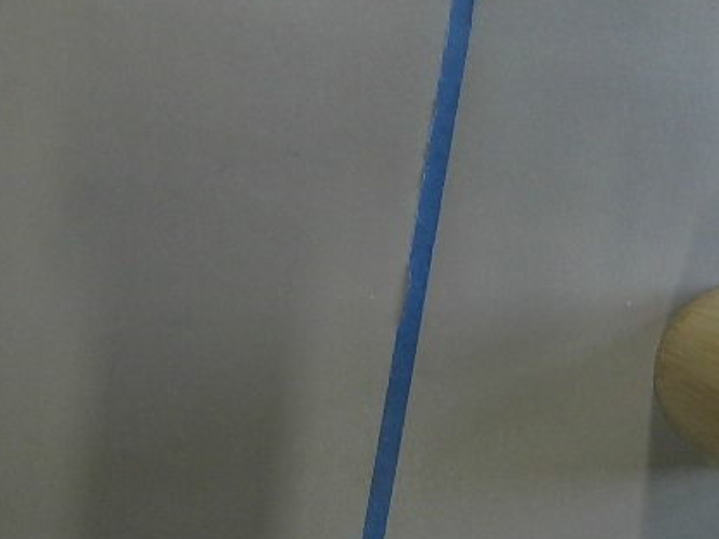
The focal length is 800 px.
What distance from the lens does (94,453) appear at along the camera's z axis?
371 mm

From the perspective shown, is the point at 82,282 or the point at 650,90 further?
the point at 82,282

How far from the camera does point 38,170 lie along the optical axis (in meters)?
0.36

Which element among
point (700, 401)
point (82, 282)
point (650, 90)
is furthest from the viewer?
point (82, 282)

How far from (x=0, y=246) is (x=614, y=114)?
10.91 inches

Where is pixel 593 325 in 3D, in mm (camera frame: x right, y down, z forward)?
(104, 25, 349)

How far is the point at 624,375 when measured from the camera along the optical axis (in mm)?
350

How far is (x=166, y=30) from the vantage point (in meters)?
0.36

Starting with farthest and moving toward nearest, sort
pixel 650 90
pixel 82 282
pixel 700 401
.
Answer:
pixel 82 282
pixel 650 90
pixel 700 401

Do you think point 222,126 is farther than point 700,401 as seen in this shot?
Yes

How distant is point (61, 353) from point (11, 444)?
0.05 metres

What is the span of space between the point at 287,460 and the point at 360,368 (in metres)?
0.05

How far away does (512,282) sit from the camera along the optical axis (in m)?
0.35

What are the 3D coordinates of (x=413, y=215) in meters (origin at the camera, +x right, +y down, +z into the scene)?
(0.024, -0.024, 0.353)

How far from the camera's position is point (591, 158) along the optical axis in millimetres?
345

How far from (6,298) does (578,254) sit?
0.839 feet

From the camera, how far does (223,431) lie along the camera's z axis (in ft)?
1.20

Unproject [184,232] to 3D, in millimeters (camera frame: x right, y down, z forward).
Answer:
(-77, -16, 362)

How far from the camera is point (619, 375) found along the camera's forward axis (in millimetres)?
350

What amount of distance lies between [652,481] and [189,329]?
22.0 cm

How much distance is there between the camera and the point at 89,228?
1.198ft

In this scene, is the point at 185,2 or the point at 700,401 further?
the point at 185,2

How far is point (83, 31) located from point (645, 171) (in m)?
0.25
